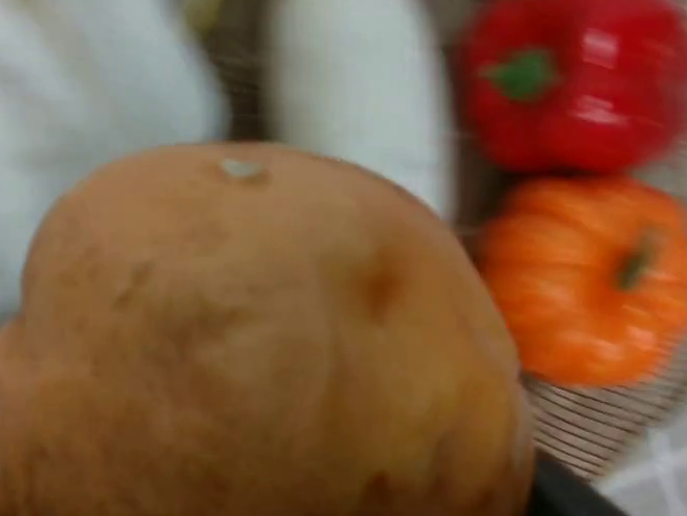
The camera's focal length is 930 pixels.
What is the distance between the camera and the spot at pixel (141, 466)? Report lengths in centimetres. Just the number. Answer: 7.9
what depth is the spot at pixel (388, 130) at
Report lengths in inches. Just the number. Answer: 12.2
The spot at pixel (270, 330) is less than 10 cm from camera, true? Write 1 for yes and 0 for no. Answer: 1
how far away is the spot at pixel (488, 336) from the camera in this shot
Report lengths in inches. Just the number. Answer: 3.9
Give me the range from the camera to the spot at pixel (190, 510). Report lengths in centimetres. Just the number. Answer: 7.8
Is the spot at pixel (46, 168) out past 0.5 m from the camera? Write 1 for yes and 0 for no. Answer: 0
